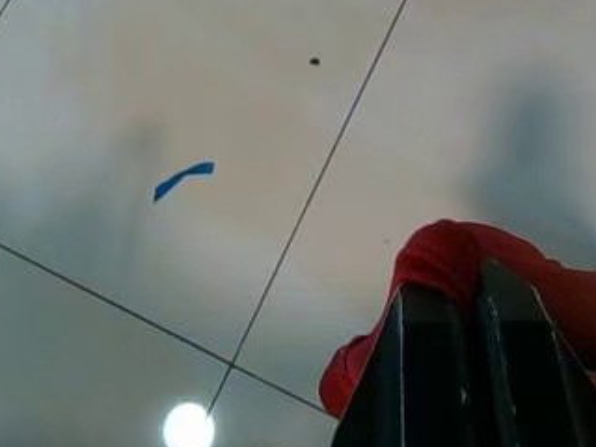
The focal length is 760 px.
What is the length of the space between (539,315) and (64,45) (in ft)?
3.404

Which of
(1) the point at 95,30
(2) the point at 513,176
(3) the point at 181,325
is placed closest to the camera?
(2) the point at 513,176

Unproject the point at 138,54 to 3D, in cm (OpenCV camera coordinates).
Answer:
(-20.3, -21.7, 98.5)

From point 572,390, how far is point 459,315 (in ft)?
0.053

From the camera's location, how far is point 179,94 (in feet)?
3.111

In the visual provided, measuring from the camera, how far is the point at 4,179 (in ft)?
3.319

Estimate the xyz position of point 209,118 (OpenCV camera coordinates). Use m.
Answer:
(-0.106, -0.128, 0.923)

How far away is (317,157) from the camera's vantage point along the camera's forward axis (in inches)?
33.73

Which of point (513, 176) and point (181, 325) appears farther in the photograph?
point (181, 325)

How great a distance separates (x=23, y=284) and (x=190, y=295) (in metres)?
0.229

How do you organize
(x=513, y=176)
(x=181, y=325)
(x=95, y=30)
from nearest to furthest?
(x=513, y=176)
(x=181, y=325)
(x=95, y=30)

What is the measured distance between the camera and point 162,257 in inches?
35.36

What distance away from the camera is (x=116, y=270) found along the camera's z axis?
36.11 inches

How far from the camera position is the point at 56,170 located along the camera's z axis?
3.236 feet

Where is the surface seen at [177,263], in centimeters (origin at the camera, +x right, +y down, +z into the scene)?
(-13.6, 4.5, 88.9)

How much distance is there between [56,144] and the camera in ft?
3.268

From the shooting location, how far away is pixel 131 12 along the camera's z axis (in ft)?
3.306

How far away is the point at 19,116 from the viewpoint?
1.029 m

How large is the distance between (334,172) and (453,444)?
77.8cm

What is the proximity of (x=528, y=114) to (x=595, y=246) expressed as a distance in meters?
0.159

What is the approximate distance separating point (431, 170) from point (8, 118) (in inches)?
22.80

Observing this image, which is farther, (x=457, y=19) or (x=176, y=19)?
(x=176, y=19)

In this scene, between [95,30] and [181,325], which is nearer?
[181,325]
